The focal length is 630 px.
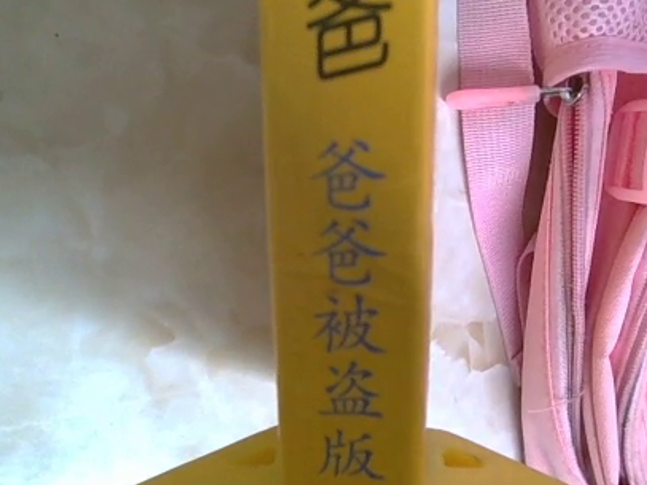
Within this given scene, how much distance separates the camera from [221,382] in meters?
0.18

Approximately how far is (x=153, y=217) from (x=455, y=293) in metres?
0.12

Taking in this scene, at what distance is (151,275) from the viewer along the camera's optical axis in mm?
166

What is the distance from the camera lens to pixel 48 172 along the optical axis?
0.15 metres

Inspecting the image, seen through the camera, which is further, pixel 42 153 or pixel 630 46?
pixel 630 46

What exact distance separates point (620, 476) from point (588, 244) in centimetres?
10.1

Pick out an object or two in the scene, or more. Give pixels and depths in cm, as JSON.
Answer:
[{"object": "yellow book", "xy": [347, 244], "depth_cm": 5.1}]

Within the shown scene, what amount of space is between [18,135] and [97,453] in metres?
0.08

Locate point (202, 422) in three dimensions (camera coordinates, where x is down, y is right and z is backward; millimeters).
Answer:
(52, -35, -182)

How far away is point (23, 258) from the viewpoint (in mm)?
147

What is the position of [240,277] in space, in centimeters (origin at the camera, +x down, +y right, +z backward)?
(1.0, -2.3, -18.1)

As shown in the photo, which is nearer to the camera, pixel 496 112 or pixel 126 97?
pixel 126 97

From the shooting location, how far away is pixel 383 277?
0.05 meters

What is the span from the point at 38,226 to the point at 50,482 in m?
0.07

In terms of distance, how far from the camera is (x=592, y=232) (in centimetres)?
20.9

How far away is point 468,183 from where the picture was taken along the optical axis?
0.756 feet

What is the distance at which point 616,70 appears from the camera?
19.4 cm
